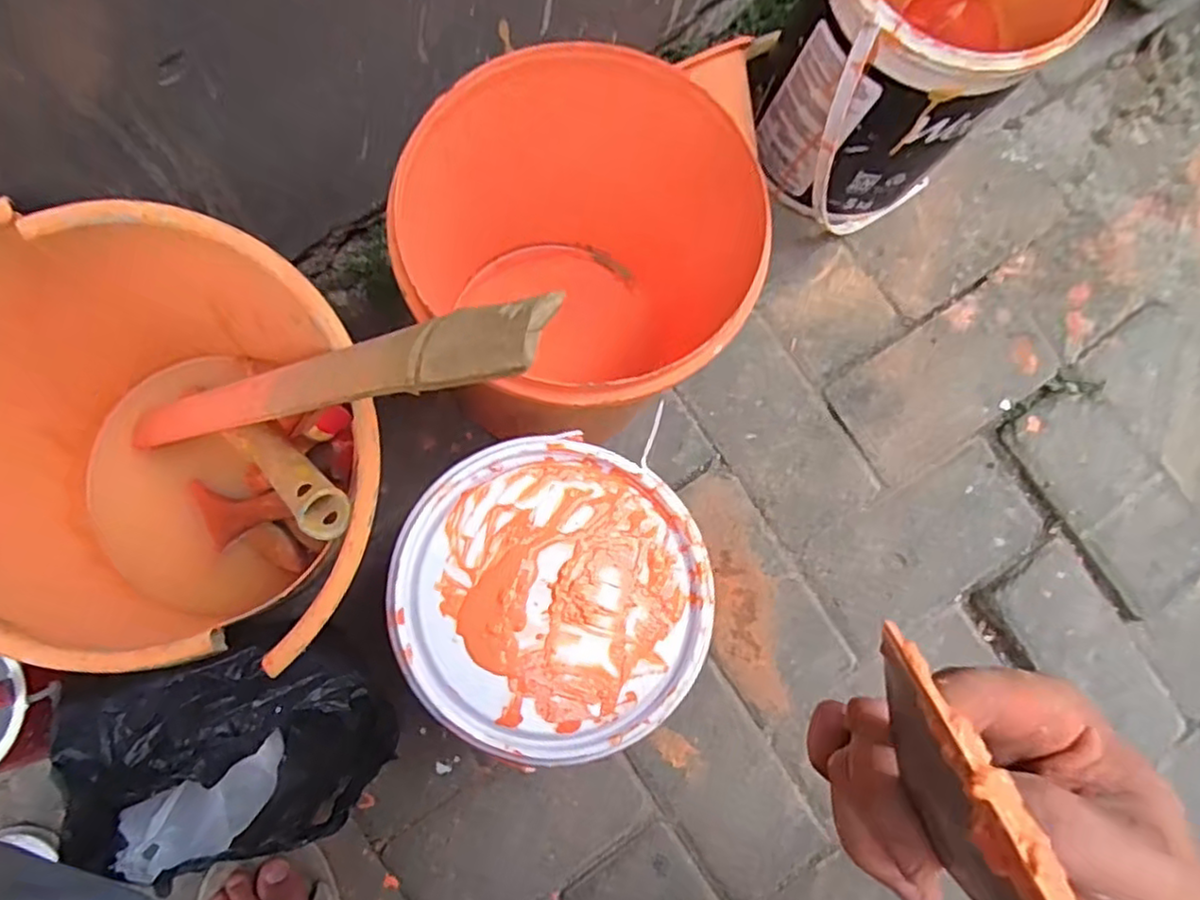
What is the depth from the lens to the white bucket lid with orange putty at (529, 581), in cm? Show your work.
Opposite edges: (544, 436), (544, 769)
Actual span across the line of sight ≈ 18.4 cm
Span in the image = 769 − 436 = 333 px
Focal length ≈ 670 px
Depth = focal length × actual span / span in the image = 670 × 18.4 / 333 = 37.0 cm
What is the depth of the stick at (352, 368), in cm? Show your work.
Opposite edges: (143, 419), (542, 331)
Actual span across the line of sight ≈ 22.1 cm
Span in the image = √((542 − 143)² + (419 − 331)²) = 409 px
Depth = focal length × actual span / span in the image = 670 × 22.1 / 409 = 36.2 cm
